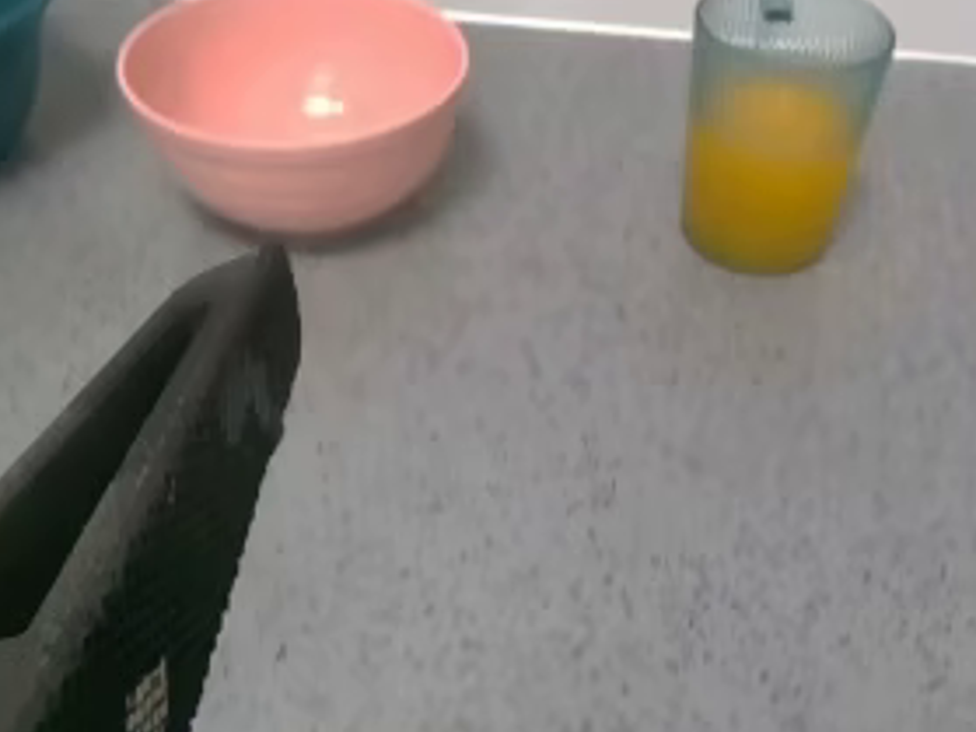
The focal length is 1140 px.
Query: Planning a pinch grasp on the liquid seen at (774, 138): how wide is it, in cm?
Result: 7.1 cm.
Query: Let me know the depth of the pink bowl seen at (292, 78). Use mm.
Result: 555 mm.
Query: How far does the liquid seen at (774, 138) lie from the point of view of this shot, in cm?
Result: 46.6 cm.
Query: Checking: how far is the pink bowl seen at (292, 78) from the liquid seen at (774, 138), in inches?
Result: 9.6 in.
